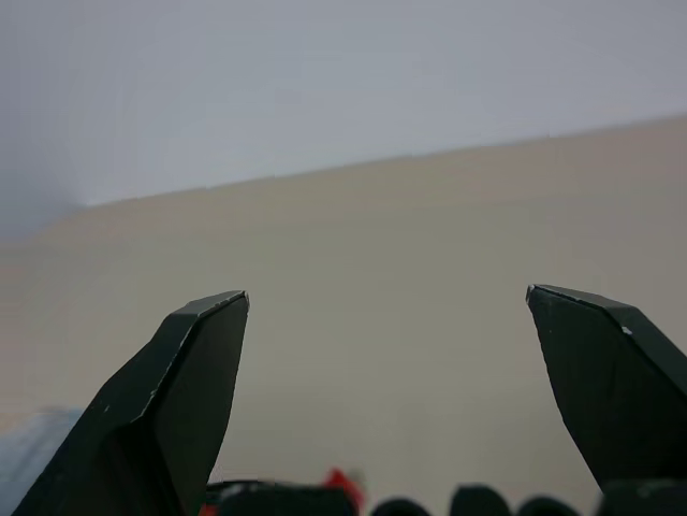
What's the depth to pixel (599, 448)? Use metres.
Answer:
It's roughly 0.077 metres from the lens.
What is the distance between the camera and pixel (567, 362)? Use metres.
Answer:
Somewhere near 0.087 metres.
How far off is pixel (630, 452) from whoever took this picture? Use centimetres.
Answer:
It's 7.0 centimetres away.
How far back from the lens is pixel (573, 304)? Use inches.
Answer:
Maybe 3.3 inches.
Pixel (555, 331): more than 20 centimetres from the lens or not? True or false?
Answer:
False
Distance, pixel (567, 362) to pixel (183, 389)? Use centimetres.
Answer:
It comes to 7.5 centimetres.
